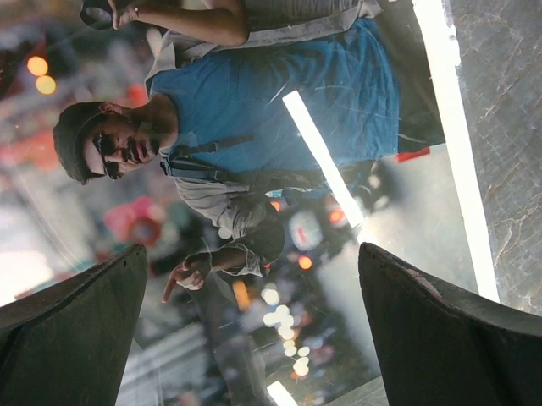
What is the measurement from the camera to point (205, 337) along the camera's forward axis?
0.727ft

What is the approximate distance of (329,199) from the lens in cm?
22.3

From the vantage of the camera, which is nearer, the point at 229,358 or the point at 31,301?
the point at 31,301

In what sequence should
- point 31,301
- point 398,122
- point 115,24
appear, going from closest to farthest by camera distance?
point 31,301 < point 115,24 < point 398,122

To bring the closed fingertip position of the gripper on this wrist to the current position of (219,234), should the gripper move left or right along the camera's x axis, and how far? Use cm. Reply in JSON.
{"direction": "left", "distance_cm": 2.1}

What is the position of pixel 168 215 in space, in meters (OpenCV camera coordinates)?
(-0.056, 0.007, 0.199)

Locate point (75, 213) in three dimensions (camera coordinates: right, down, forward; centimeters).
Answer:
(-10.1, 0.6, 18.5)

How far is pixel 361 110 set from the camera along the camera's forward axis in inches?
8.52

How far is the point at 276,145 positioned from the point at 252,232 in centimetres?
5.2

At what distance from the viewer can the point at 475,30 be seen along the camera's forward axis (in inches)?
9.01

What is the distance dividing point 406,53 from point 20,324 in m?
0.225

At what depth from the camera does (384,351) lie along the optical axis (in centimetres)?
12.0

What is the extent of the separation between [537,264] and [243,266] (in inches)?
9.22

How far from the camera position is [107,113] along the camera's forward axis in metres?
0.179

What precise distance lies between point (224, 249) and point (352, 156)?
9.4 centimetres

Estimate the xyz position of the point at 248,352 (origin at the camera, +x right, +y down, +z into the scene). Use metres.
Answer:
(-0.014, 0.095, 0.232)

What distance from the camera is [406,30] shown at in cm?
21.3

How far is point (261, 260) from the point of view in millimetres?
220

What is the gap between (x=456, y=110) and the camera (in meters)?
0.235

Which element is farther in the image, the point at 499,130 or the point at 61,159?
the point at 499,130

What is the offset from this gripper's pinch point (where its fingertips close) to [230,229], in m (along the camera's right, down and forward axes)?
(-0.015, -0.004, 0.062)

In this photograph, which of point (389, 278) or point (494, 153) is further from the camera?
point (494, 153)

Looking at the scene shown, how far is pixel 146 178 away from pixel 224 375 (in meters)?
0.134

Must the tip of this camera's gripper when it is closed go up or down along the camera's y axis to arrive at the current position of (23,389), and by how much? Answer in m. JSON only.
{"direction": "down", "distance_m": 0.016}

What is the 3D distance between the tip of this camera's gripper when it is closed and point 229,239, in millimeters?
65

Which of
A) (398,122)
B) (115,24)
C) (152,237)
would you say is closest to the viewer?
(115,24)

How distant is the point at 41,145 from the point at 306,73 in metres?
0.142
